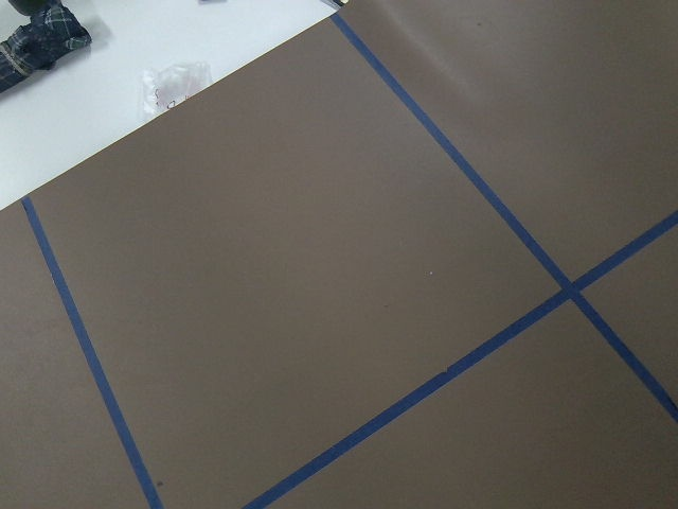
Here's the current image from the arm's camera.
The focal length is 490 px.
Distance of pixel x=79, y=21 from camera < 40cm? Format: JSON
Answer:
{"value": false}
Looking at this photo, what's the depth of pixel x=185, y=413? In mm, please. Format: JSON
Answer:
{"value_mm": 441}
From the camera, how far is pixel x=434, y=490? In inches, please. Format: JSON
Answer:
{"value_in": 15.7}
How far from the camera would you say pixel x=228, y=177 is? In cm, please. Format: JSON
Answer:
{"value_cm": 51.5}
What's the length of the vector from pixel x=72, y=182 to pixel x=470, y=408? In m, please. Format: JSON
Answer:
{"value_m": 0.468}
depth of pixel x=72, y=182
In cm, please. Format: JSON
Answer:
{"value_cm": 53.4}
